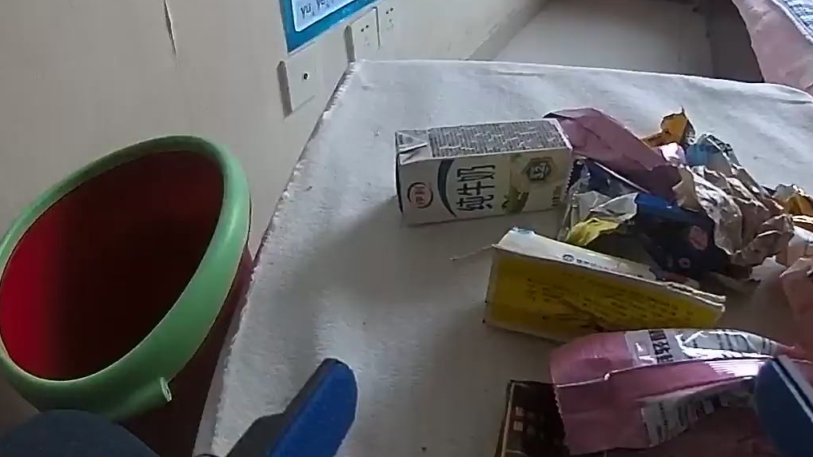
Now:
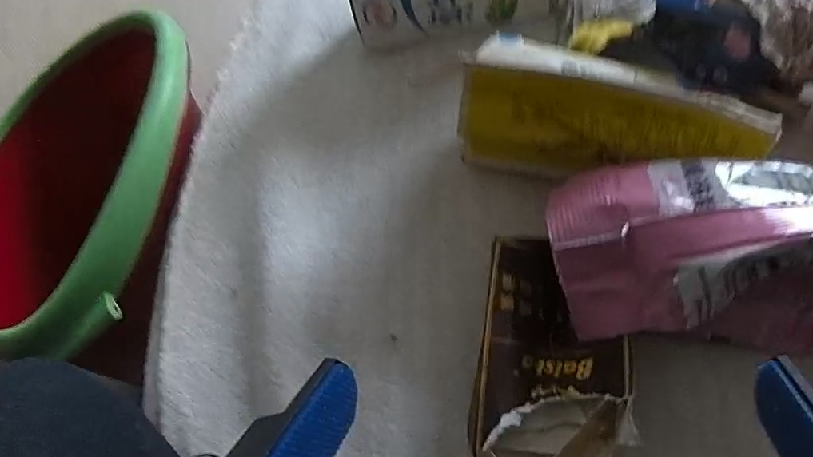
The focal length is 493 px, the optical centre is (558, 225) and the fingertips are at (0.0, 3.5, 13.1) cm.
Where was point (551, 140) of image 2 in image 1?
[554, 311]
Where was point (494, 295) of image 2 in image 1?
[509, 419]
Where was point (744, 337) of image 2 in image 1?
out of view
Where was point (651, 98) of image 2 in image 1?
[629, 283]
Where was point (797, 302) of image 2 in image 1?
[737, 433]
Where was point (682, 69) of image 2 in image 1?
[655, 258]
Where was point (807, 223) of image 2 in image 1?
[742, 370]
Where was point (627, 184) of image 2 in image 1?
[609, 345]
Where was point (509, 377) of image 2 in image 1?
out of view
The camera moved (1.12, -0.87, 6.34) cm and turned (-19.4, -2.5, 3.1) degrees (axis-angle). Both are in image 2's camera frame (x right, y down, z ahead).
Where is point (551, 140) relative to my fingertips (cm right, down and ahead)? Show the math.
In image 1: (554, 311)
Lens distortion: small
Corrected for the turn = (554, 311) rotated by (19.4, 2.5, -3.1) degrees = (576, 142)
Disparity in x = 576 - 551 = 25 px
Pixels from centre = 576 - 558 = 18 px
Depth = (focal length * move right - pixels from centre * move ahead) / disparity = (493 * 1.12 - 18 * 6.34) / 25 = (552.16 - 114.12) / 25 = 438.04 / 25 = 17.5 cm
Right of the camera = (x - centre x) * depth / focal length = (551 - 558) * 17.5 / 493 = -0.2 cm
Down from the camera = (y - centre y) * depth / focal length = (140 - 225) * 17.5 / 493 = -3.0 cm
Offset = (right, down, depth) - fingertips = (-0.2, -3.0, 17.5) - (0.0, 3.5, 13.1) = (-0.2, -6.5, 4.4) cm
Between the fingers? no
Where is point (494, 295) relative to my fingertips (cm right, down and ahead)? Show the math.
In image 1: (509, 419)
Lens distortion: too large to triangulate
Estimated depth ≈ 15.9 cm
Right of the camera = (x - centre x) * depth / focal length = (494 - 558) * 15.9 / 493 = -2.1 cm
Down from the camera = (y - centre y) * depth / focal length = (295 - 225) * 15.9 / 493 = 2.3 cm
Offset = (right, down, depth) - fingertips = (-2.1, 2.3, 15.9) - (0.0, 3.5, 13.1) = (-2.1, -1.2, 2.8) cm
Between the fingers? no
